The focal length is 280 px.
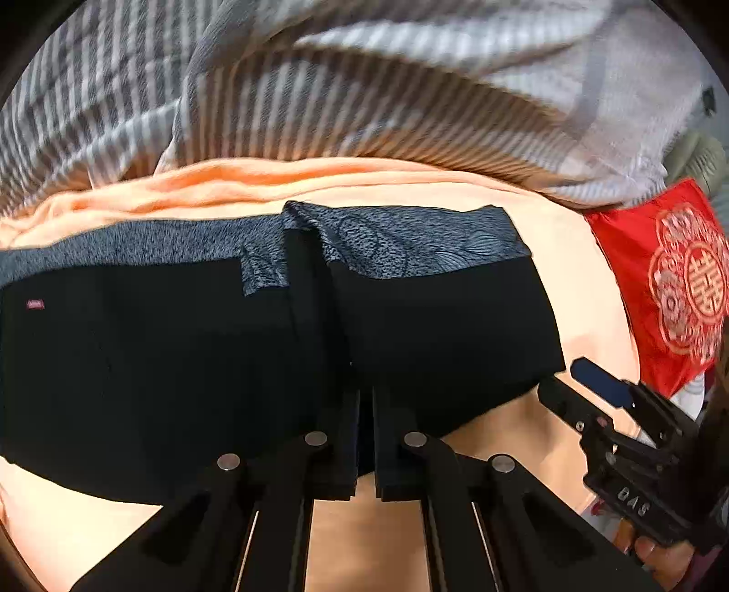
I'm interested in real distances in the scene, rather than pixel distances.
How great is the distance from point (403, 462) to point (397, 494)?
11mm

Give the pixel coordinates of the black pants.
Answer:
(182, 364)

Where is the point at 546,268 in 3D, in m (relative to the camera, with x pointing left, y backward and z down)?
(-0.226, -0.298, -0.053)

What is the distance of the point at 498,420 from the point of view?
212mm

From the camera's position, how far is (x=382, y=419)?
93 millimetres

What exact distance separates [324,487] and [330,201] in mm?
224

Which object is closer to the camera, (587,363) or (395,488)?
(395,488)

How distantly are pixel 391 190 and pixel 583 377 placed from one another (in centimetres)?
24.6

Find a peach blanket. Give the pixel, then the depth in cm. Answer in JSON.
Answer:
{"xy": [569, 255], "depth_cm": 32.7}

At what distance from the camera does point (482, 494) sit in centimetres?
6.4

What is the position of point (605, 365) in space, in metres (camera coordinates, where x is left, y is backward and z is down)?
(-0.348, -0.294, 0.080)

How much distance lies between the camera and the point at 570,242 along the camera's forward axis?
0.339 meters

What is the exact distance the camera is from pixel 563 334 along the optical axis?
10.94 inches

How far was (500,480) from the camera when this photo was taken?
2.38 inches

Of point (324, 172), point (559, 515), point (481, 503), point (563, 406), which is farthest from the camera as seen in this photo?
point (324, 172)

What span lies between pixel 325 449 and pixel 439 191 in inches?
11.03

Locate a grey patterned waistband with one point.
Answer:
(410, 237)

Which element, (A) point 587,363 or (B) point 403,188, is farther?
(B) point 403,188

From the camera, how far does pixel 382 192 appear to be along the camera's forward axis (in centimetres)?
25.4

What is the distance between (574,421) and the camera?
0.141 meters
